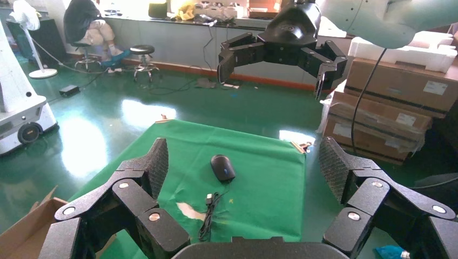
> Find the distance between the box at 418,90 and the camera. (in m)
Depth: 1.647 meters.
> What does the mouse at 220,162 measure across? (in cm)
About 5.9 centimeters, judging by the image.
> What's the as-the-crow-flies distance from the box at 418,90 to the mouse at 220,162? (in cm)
approx 169.7 centimeters
